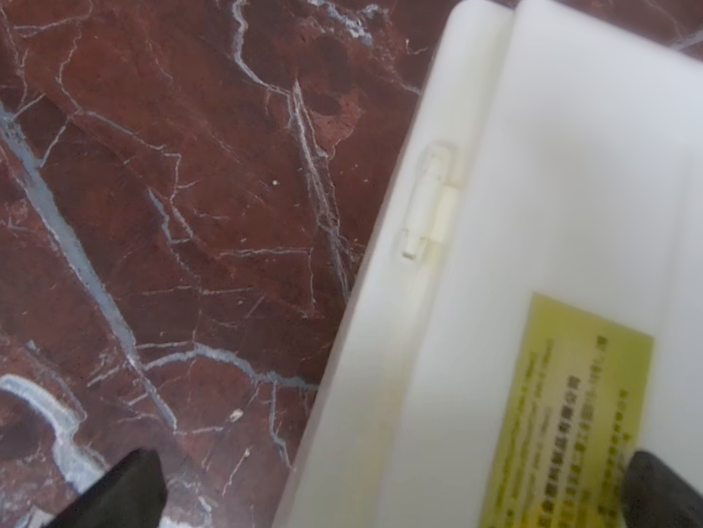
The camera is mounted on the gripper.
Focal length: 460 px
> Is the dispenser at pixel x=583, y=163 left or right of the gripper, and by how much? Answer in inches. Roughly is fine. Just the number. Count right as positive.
2
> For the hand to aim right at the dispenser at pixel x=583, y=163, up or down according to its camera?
up
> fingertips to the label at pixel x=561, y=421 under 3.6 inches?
yes
